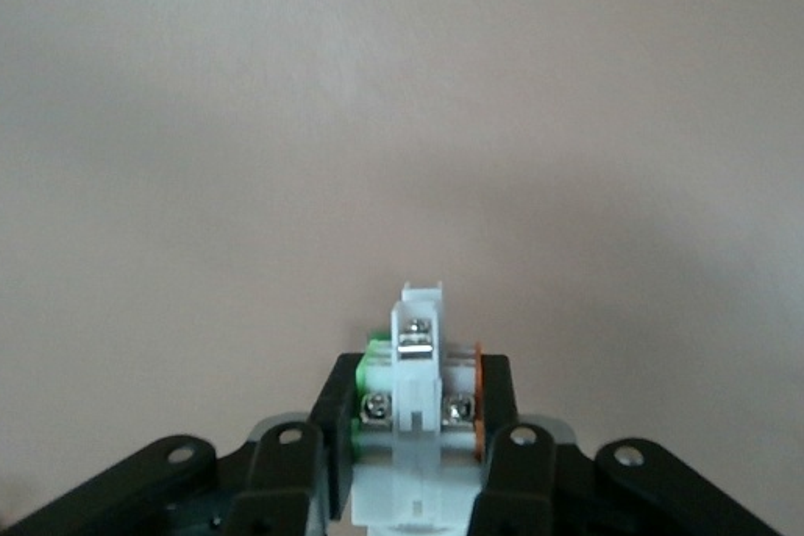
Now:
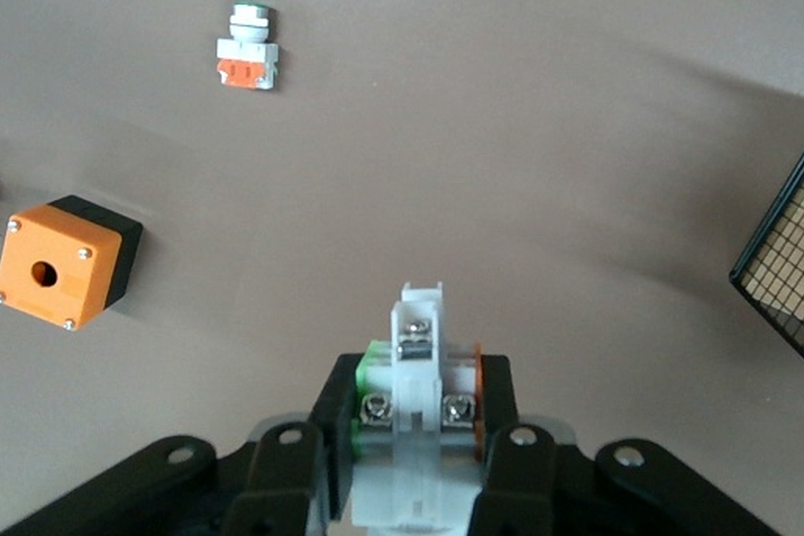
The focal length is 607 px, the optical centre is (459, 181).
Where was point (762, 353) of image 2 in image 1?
out of view
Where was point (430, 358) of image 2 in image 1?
moved
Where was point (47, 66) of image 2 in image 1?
[98, 396]
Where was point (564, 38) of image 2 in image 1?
[784, 396]
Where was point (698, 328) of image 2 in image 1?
out of view
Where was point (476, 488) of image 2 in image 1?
moved
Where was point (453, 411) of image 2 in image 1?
moved
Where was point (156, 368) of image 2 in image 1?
out of view
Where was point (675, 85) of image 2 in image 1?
out of view
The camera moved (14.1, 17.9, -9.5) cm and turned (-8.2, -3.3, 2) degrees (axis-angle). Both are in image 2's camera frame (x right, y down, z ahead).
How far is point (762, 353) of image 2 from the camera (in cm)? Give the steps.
Match in image 1: out of view, so can't triangulate
Estimated depth ≈ 51.0 cm
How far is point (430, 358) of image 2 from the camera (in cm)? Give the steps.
Match in image 1: it moved, so can't triangulate
Estimated depth ≈ 14.5 cm
